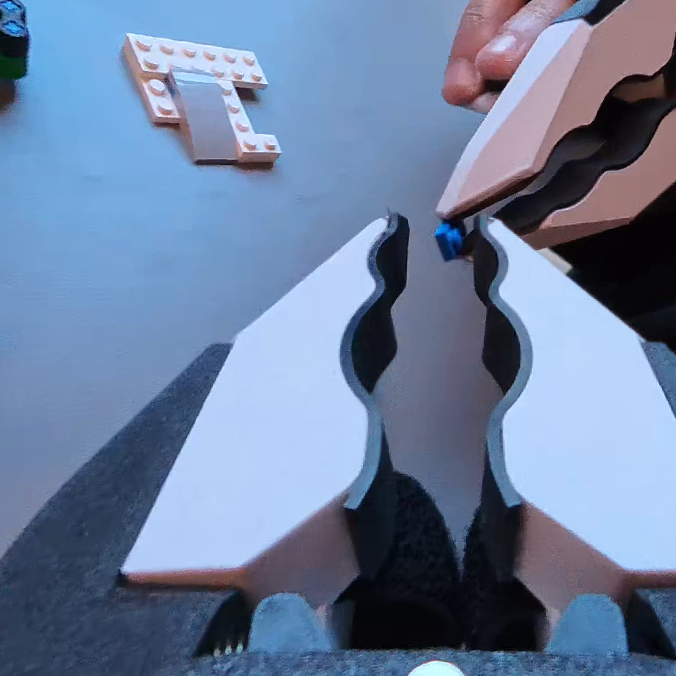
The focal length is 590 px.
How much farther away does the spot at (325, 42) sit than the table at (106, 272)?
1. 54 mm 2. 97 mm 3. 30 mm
2.
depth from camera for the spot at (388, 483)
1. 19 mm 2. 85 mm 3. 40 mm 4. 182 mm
2.
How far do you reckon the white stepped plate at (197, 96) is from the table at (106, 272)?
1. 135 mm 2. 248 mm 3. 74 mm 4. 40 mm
3.
